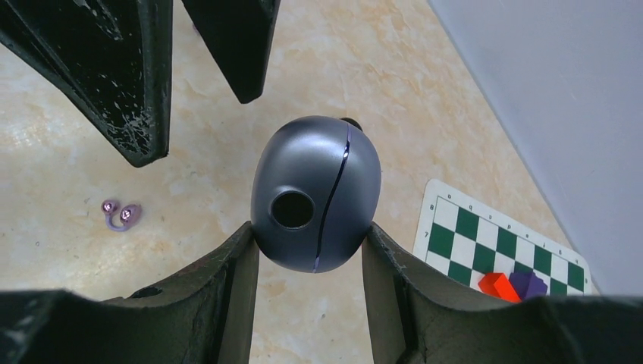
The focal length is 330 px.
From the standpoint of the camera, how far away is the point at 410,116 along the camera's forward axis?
17.43 inches

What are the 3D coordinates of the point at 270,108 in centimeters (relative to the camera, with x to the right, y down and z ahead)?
(-5.7, -8.5, 36.4)

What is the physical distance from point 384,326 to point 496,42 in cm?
53.0

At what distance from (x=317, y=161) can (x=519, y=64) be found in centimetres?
49.9

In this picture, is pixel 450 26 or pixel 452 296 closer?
pixel 452 296

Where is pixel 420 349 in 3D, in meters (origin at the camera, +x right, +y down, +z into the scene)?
(0.020, 0.033, 0.065)

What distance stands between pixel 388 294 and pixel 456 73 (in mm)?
491

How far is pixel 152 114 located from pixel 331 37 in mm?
377

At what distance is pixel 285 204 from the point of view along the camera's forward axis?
11.5 cm

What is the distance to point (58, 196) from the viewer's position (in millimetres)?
270

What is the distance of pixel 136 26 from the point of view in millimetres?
79

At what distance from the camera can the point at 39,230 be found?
0.852ft

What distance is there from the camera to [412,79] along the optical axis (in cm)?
46.1

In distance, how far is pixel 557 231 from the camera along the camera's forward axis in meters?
0.508

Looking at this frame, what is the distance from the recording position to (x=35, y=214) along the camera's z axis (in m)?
0.261

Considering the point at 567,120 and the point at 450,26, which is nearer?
the point at 567,120

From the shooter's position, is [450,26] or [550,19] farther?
[450,26]

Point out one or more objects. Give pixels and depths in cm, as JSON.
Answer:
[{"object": "grey oval charging case", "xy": [316, 193], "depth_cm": 11.3}]
